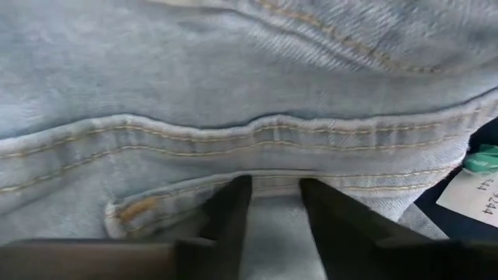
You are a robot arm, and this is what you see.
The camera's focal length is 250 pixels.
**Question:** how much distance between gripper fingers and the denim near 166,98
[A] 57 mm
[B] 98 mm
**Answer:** A

